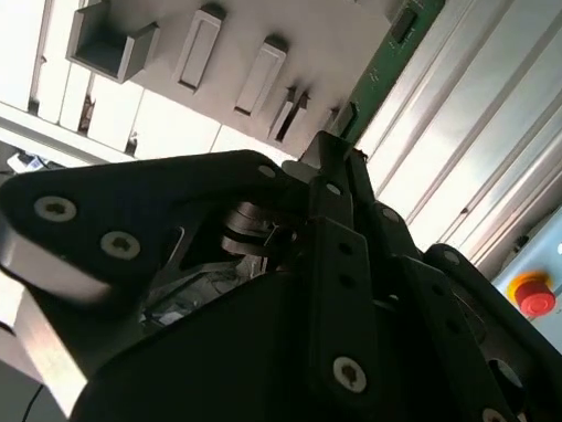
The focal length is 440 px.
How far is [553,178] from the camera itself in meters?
0.344

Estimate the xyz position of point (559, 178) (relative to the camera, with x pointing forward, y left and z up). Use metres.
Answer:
(0.343, -0.228, 0.026)

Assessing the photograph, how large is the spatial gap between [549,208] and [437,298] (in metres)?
0.331

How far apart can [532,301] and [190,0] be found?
1.124 feet

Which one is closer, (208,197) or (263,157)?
(208,197)

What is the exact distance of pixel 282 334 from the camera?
0.077 meters

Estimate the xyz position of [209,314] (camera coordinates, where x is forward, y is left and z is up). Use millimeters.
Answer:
(75, 12, -17)

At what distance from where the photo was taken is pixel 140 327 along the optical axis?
0.079 metres

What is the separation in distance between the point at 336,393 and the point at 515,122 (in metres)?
0.323

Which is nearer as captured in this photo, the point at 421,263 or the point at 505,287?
the point at 421,263

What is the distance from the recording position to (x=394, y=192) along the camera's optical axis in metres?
0.365

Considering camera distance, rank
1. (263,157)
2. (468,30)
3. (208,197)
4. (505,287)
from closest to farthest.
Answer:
1. (208,197)
2. (263,157)
3. (468,30)
4. (505,287)

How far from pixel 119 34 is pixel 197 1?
6.1 centimetres

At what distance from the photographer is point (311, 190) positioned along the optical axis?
12.1cm

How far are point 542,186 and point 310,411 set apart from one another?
35.9 cm

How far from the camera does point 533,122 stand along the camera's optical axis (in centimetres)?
31.8

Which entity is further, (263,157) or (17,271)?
(263,157)

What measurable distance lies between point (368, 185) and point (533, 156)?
0.258m

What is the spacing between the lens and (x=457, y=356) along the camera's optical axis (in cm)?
7.8

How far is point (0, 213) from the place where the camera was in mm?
72

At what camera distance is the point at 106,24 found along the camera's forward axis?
0.300 metres

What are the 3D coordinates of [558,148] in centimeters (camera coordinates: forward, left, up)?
(32.9, -21.9, 4.9)

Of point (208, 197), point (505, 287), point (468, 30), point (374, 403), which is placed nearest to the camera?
point (374, 403)
